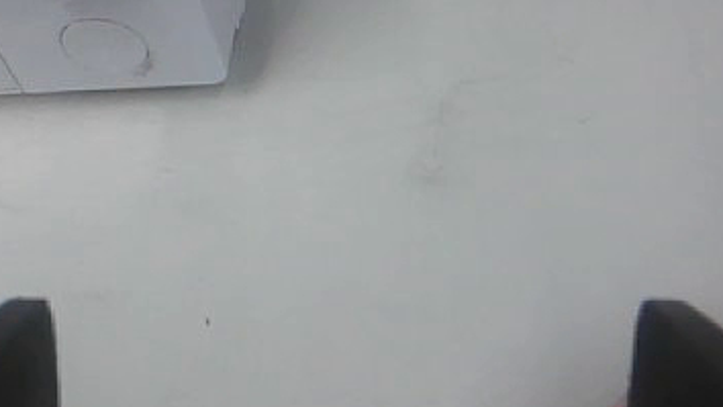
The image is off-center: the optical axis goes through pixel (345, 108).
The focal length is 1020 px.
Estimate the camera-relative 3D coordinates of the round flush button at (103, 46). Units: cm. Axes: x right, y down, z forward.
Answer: (-9.8, -2.3, 41.6)
